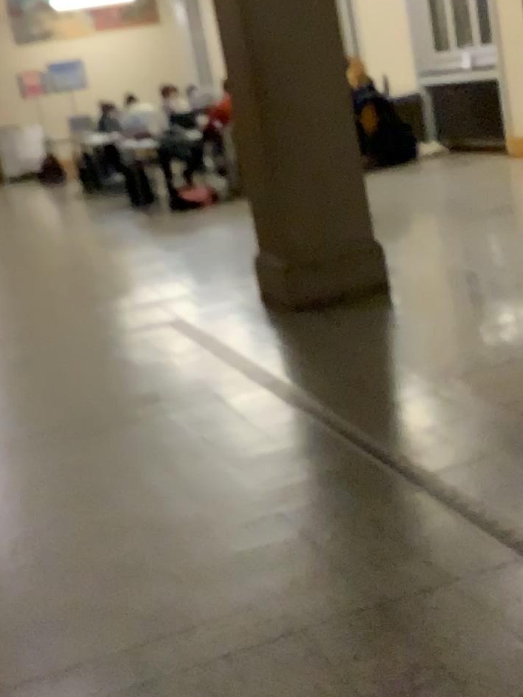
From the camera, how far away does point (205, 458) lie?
4342 mm

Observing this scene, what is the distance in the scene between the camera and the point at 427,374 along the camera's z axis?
4783 mm

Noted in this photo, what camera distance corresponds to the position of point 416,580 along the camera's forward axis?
10.2ft

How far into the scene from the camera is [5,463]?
15.3 ft

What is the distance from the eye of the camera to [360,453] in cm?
411

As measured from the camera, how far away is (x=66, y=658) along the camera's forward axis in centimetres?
303

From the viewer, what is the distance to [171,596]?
3.28 metres
